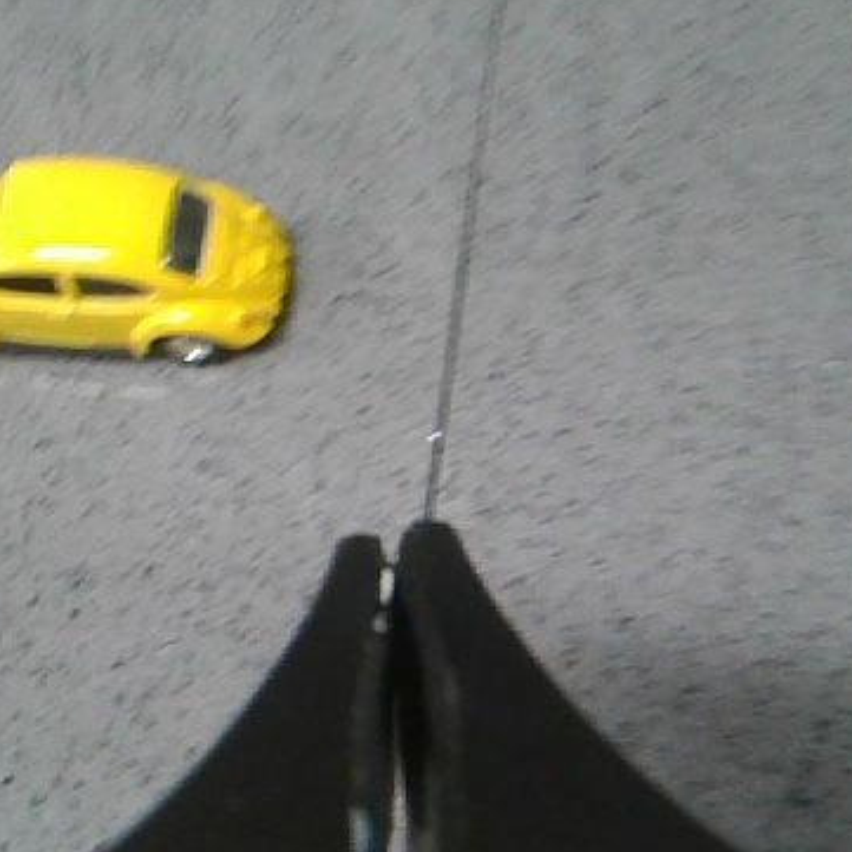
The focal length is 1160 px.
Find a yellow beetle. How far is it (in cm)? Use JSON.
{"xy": [71, 251], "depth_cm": 28.3}
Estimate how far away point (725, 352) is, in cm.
29.9
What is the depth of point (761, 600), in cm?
26.6
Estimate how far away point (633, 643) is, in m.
0.263
